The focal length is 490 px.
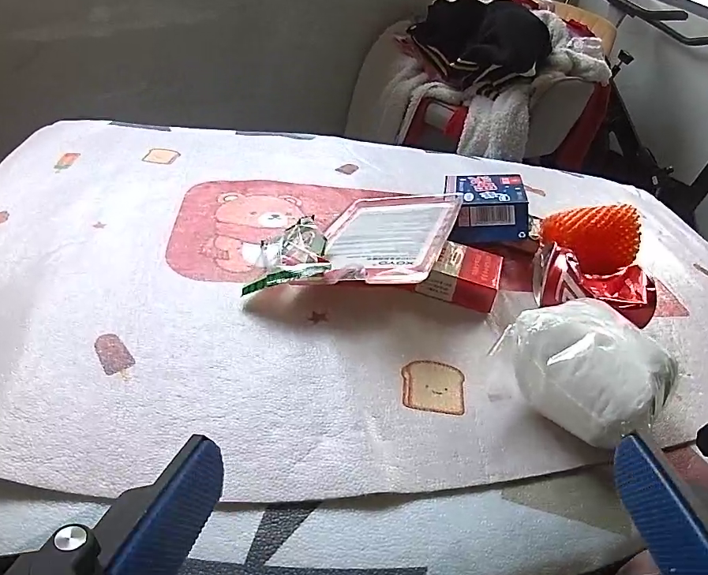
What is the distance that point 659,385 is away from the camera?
0.238m

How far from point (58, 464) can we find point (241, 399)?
0.368 feet

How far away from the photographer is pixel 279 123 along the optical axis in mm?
1332

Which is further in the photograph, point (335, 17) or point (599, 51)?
point (335, 17)

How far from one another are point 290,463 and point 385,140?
3.874ft

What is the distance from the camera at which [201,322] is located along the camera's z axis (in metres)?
0.310

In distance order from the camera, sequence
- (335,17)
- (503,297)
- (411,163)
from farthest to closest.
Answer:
(335,17) > (411,163) > (503,297)

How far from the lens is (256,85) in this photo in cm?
122.4

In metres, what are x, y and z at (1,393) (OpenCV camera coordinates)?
(-0.212, 0.060, 0.228)

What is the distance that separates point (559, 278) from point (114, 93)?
110.2 centimetres

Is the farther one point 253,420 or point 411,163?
point 411,163

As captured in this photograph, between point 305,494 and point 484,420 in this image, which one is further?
point 484,420

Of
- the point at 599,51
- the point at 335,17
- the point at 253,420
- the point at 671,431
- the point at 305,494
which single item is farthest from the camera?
the point at 335,17

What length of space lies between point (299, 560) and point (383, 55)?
1324mm

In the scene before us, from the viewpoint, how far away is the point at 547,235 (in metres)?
0.434

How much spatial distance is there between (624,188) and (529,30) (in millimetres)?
535

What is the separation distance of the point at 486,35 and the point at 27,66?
111.0 centimetres

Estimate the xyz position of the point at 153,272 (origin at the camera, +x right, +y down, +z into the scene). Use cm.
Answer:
(-15.1, -1.2, 34.3)

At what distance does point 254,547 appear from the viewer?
19.7cm

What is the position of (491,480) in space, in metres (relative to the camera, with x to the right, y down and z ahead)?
(0.072, 0.105, 0.240)

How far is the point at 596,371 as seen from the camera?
0.241 metres

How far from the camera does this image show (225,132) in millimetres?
612

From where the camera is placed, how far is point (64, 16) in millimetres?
812
